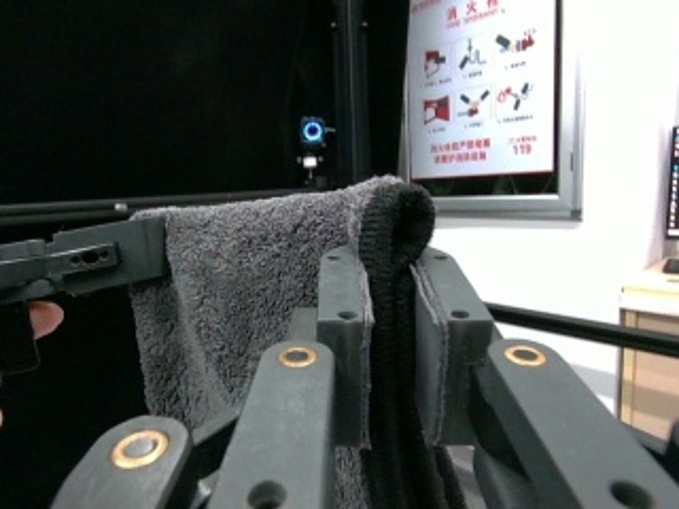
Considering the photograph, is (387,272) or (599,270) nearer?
(387,272)

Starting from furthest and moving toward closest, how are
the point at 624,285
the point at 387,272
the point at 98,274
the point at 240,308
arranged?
the point at 624,285
the point at 98,274
the point at 240,308
the point at 387,272

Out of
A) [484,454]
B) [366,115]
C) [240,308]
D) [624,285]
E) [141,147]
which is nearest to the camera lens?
[484,454]

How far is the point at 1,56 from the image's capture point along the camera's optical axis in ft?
2.942

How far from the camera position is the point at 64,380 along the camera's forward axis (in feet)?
3.650

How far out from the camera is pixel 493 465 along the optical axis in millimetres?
70

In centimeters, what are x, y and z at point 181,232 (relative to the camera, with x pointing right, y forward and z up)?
(-6.0, 17.6, 0.9)

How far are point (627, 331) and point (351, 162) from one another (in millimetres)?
856

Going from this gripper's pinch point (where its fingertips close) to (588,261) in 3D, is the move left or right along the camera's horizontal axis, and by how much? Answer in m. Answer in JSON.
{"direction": "right", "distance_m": 0.681}

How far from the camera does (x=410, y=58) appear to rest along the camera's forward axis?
1550mm

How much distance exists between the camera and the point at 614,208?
3.965ft

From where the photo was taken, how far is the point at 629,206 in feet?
4.103

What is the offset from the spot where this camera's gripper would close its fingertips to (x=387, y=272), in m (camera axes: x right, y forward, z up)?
(0.000, -0.018, 0.003)

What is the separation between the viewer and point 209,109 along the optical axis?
4.013 feet

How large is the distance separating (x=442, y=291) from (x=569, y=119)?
1351 mm

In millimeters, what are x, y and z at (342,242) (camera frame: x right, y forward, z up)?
(1, 110, 3)

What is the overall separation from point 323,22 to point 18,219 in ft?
3.319

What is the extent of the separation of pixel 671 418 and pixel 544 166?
756 millimetres

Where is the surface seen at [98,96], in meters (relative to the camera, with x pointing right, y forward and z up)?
(-0.538, 1.027, 0.353)

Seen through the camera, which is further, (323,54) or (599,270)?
(323,54)

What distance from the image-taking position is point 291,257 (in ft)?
0.415

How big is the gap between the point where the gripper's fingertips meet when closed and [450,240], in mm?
1507

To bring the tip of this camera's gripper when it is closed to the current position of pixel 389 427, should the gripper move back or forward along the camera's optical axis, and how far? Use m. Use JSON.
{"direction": "back", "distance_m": 0.024}

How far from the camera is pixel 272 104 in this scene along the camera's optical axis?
136.6cm

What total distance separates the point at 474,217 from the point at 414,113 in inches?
16.21

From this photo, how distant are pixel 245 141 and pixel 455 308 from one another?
1.314 m
